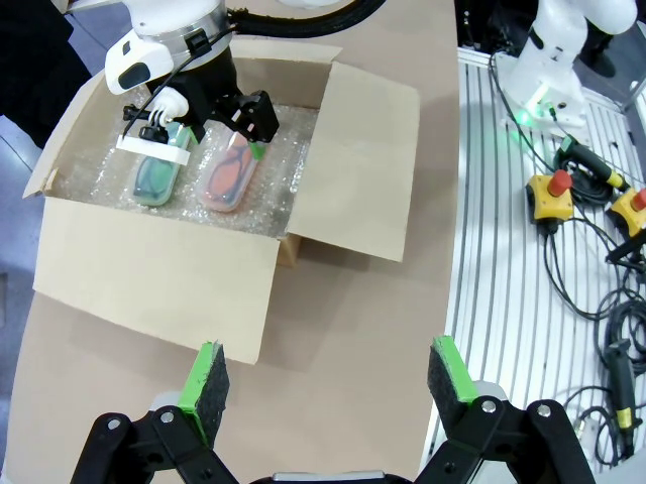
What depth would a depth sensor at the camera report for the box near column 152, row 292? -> From the viewpoint of this photo, the box near column 152, row 292 is 36.6 cm away.
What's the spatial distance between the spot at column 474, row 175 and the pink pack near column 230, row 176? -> The vector from the spot at column 474, row 175 to the pink pack near column 230, row 176 has a length of 46.2 cm.
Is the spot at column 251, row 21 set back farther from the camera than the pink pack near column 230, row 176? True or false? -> false
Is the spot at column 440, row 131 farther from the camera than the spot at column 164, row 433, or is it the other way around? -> Looking at the spot at column 440, row 131 and the spot at column 164, row 433, the one further back is the spot at column 440, row 131.
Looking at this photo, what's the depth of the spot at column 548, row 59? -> The spot at column 548, row 59 has a depth from the camera of 59.0 cm.
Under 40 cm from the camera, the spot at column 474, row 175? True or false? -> false
